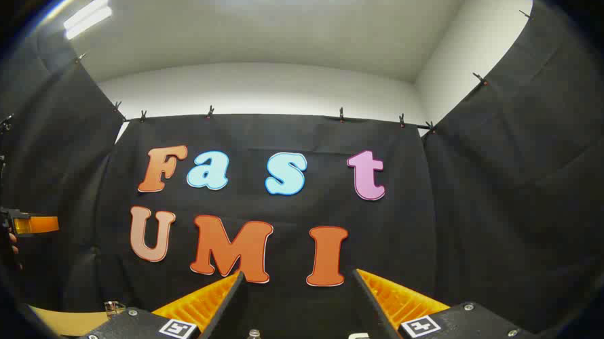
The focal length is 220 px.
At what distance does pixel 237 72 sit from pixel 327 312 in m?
2.327

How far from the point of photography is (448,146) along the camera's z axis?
0.783 metres

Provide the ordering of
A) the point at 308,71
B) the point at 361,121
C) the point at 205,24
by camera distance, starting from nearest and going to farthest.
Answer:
1. the point at 361,121
2. the point at 205,24
3. the point at 308,71

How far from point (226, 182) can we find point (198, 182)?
126 mm

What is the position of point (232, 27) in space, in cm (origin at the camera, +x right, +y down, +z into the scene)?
(-66.6, -159.1, 161.5)

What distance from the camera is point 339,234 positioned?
0.775 m

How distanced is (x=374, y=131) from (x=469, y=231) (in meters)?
0.659

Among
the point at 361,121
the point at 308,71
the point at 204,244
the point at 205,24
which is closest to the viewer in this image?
the point at 204,244

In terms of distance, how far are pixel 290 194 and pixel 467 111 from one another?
838 millimetres

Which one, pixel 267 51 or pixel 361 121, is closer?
pixel 361 121

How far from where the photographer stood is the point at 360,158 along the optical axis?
906 mm

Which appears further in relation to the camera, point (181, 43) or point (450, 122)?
point (181, 43)

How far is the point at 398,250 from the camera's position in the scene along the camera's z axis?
73.3cm

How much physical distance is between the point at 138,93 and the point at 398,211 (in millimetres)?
2642

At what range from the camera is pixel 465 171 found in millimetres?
664

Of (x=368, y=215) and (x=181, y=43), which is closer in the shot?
(x=368, y=215)

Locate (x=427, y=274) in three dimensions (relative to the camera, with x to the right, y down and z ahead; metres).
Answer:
(0.496, 0.456, 0.650)

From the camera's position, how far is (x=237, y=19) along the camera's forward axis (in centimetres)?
152.1

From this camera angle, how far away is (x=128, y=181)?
79.8cm

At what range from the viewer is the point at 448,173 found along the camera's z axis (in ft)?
2.479

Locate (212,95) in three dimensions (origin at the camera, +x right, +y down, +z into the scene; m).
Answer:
(-0.846, -0.809, 1.829)

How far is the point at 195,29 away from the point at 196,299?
2442mm

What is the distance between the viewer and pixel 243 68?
201.8 centimetres
